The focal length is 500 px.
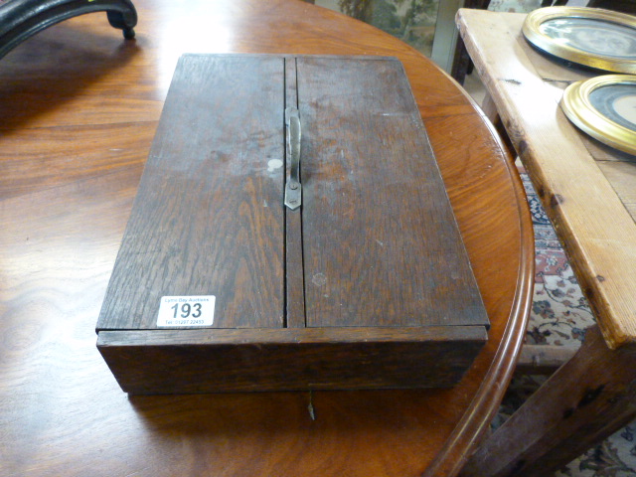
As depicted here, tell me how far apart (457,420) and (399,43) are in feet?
2.92

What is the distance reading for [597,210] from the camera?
2.25ft

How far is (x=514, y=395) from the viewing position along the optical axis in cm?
135

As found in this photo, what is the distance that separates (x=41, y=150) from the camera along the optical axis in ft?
2.68

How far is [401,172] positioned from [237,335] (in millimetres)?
328

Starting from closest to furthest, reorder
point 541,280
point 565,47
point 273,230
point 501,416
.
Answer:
point 273,230, point 565,47, point 501,416, point 541,280

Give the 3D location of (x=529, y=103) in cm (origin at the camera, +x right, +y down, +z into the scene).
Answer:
(37, -24, 89)

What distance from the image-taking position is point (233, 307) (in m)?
0.51

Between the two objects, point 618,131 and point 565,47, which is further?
point 565,47

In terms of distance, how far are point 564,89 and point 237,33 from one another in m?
0.69

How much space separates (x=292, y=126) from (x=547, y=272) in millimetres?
1253

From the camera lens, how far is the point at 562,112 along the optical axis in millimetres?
872

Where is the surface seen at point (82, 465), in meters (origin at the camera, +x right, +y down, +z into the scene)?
(-0.23, 0.22, 0.49)

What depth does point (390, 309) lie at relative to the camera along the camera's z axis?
1.69 feet

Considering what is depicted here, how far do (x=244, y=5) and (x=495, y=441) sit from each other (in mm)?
1140

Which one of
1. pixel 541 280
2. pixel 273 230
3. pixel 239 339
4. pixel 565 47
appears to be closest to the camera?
pixel 239 339

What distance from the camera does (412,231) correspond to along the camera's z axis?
0.60m

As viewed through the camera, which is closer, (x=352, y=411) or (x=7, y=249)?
(x=352, y=411)

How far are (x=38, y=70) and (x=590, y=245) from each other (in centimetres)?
104

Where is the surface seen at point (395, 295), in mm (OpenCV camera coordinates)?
(81, 60, 529)

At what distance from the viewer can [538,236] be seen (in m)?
1.73

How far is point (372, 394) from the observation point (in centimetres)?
56

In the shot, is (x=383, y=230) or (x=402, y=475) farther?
(x=383, y=230)
